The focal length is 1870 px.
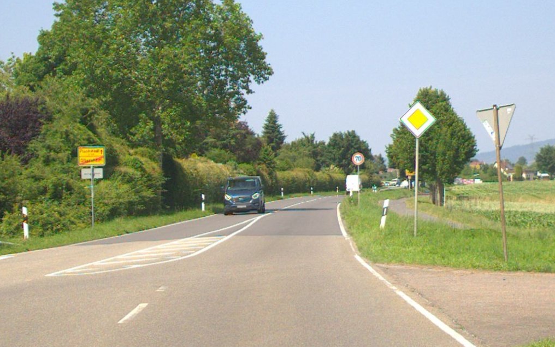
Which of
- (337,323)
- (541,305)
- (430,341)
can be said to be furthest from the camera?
(541,305)

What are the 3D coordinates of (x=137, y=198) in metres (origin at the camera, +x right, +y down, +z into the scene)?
(-5.79, 1.02, 77.83)

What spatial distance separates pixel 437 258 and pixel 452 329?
14216 millimetres

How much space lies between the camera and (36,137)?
7989cm

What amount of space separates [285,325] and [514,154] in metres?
13.7

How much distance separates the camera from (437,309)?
2082 cm

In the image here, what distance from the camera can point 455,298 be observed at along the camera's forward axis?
2287 cm

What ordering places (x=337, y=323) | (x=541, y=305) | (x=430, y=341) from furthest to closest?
(x=541, y=305) > (x=337, y=323) > (x=430, y=341)

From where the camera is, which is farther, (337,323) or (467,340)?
(337,323)

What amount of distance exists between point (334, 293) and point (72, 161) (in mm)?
56103

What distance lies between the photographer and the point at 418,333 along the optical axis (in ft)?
58.1

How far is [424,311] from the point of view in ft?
67.4

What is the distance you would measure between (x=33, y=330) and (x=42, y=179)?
57.0 meters

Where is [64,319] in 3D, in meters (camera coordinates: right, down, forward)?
(-2.33, 1.58, 20.53)

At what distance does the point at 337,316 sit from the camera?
65.4 ft

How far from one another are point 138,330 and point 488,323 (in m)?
3.52

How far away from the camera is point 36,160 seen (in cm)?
7345

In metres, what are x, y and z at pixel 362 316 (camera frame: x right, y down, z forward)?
(0.91, 1.51, 19.87)

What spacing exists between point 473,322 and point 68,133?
6211 centimetres

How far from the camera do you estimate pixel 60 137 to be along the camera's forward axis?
79.9m

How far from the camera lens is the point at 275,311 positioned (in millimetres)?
20891
